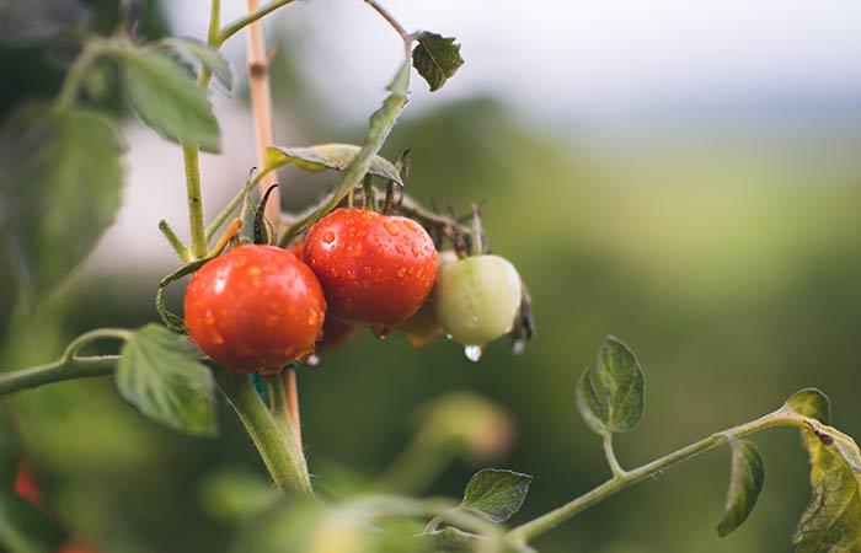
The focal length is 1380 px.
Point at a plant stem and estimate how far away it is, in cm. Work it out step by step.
Pixel: (648, 472)
Edge pixels: (506, 536), (793, 413)
Apparent span = √((793 - 506)² + (536 - 413)²) = 312 px
Real span ≈ 8.3 cm
Depth = focal length · real span / apparent span = 1380 · 8.3 / 312 = 36.7 cm
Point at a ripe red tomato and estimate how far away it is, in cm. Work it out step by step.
Pixel: (255, 309)
Edge pixels: (185, 311), (325, 306)
Apparent span = √((325 - 185)² + (311 - 306)²) = 140 px
Real span ≈ 3.8 cm
Depth = focal length · real span / apparent span = 1380 · 3.8 / 140 = 37.5 cm
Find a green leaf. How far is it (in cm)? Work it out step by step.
Pixel: (364, 154)
Edge pixels: (283, 245), (408, 60)
Apparent span = √((408 - 283)² + (245 - 60)²) = 223 px
Real span ≈ 5.8 cm
Depth = focal length · real span / apparent span = 1380 · 5.8 / 223 = 35.9 cm
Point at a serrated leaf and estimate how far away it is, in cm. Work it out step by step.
Pixel: (329, 159)
Edge pixels: (266, 152), (396, 168)
Apparent span = √((396 - 266)² + (168 - 152)²) = 131 px
Real span ≈ 3.7 cm
Depth = focal length · real span / apparent span = 1380 · 3.7 / 131 = 39.0 cm
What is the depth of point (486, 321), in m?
0.436
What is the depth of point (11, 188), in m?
0.326
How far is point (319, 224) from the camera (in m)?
0.407
